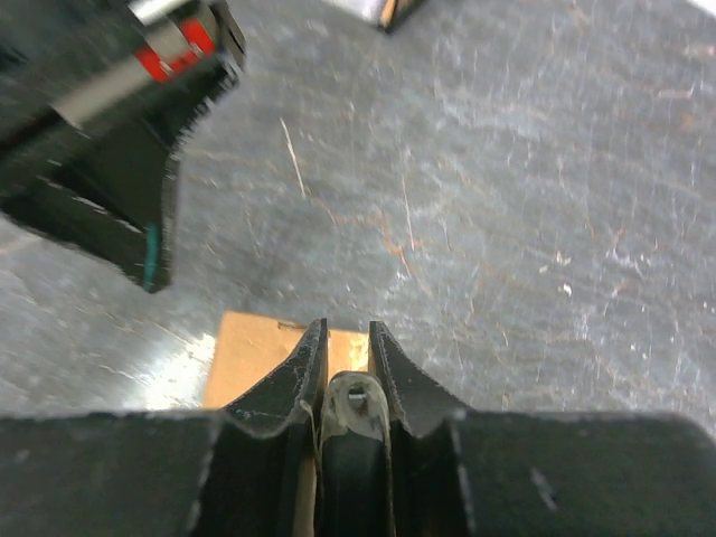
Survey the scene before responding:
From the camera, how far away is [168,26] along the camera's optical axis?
11.3cm

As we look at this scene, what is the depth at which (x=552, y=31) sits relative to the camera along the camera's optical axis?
1.318 feet

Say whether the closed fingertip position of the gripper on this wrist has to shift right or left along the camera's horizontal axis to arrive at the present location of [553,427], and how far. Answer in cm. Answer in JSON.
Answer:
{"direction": "right", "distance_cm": 1.7}

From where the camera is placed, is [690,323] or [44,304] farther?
[690,323]

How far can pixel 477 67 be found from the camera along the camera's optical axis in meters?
0.38

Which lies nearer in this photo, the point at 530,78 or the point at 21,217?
the point at 21,217

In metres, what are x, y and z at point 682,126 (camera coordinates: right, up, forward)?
(0.296, 0.129, 0.391)

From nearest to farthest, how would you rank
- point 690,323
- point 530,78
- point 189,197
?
point 189,197 → point 690,323 → point 530,78

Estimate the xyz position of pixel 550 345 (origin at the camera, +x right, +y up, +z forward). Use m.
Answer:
(0.142, -0.055, 0.318)

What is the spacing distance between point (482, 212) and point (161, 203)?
0.801ft

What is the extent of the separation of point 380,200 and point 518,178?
117 millimetres

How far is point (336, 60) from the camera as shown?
362 mm

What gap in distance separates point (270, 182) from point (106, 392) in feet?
0.58

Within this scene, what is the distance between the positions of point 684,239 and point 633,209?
0.159 ft

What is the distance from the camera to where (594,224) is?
351 millimetres

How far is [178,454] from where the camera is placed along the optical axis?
0.107 ft

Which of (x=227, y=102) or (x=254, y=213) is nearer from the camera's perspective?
(x=254, y=213)

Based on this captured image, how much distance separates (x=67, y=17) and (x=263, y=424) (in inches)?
4.77

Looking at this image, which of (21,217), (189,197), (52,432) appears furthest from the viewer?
(189,197)

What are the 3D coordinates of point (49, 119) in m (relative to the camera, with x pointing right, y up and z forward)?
(-0.091, 0.045, 0.129)

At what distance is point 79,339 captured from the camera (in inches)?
10.92

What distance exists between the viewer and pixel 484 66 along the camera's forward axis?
380 mm

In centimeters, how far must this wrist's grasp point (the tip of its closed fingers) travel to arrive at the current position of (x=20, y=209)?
12.5

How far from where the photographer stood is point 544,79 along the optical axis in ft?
1.26

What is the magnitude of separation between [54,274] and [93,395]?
0.278 feet

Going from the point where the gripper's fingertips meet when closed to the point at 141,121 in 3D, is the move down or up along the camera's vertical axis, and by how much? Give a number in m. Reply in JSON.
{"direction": "up", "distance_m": 0.070}

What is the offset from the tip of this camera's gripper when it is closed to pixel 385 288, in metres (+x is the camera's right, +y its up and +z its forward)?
(0.023, 0.007, 0.164)
